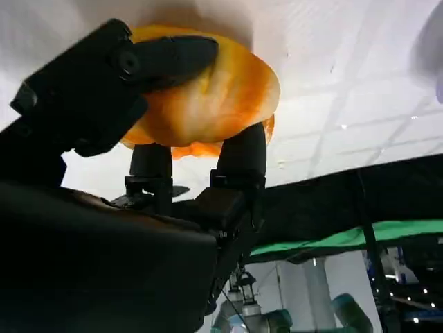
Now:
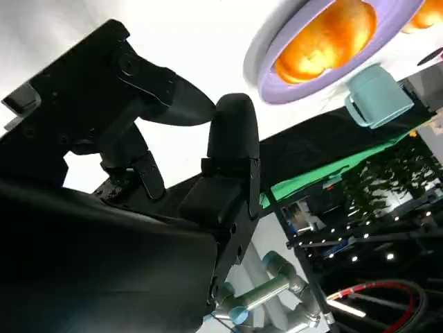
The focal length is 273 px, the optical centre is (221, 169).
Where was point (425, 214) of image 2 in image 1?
out of view
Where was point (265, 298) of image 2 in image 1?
out of view
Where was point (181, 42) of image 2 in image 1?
out of view
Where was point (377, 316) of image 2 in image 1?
out of view
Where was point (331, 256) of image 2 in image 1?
[415, 320]
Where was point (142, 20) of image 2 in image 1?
out of view
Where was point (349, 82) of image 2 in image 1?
out of view
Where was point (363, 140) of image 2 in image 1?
out of view
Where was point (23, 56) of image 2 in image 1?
out of view
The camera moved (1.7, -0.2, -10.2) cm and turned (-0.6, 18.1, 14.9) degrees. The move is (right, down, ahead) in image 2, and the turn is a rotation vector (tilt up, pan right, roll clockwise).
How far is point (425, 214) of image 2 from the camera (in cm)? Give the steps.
In image 1: out of view, so can't triangulate
Depth by eye ≈ 432.5 cm
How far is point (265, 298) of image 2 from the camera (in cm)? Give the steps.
In image 1: out of view, so can't triangulate
Depth by eye ≈ 117.5 cm
